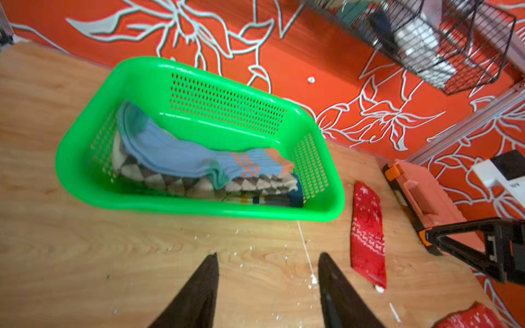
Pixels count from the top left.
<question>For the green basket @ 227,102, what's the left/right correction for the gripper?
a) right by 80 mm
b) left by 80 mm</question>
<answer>b) left by 80 mm</answer>
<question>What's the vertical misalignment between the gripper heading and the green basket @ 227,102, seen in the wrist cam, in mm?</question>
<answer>Up by 13 mm</answer>
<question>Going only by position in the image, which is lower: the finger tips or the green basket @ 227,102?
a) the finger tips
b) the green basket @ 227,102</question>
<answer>a) the finger tips</answer>
